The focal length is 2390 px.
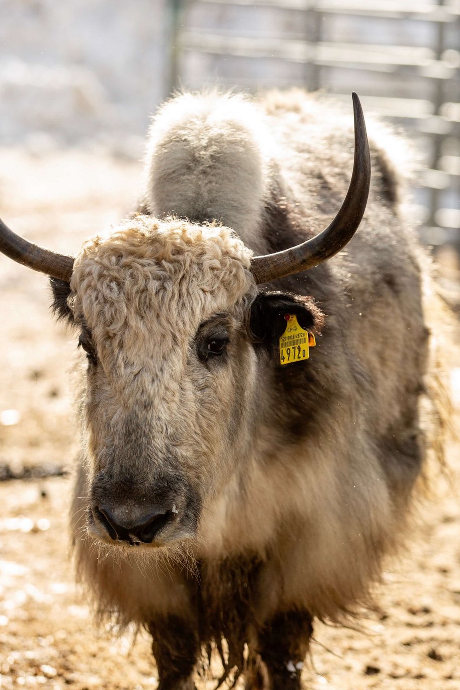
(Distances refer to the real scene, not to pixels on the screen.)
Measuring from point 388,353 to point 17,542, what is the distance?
290cm

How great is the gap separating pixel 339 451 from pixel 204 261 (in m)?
1.20

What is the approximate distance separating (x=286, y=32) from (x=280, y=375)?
26876mm

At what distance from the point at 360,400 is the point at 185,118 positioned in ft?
3.40

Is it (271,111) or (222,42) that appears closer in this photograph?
(271,111)

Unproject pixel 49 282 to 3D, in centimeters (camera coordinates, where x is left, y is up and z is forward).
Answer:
(52, 18, 695)

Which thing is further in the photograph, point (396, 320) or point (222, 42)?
point (222, 42)

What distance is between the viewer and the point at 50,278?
6.87 m

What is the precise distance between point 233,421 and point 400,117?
13.3 metres

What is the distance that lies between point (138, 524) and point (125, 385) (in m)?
0.46

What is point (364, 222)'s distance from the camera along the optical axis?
8.43 m

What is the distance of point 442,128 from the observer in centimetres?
1892

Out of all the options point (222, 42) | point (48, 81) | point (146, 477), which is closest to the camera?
point (146, 477)

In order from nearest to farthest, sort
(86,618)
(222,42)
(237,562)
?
(237,562)
(86,618)
(222,42)

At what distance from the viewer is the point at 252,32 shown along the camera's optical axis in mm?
32834

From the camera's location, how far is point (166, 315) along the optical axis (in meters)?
6.16

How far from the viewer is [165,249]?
628 centimetres

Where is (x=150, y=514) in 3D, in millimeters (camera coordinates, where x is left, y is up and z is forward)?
(193, -414, 5835)

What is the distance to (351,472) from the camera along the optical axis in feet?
24.4

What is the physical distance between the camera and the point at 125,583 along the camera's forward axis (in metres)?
7.26

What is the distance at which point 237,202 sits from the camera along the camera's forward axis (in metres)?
7.03

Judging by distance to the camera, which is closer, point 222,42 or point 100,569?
point 100,569

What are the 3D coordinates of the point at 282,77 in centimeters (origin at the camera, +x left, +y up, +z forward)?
(-70, 354, 3163)
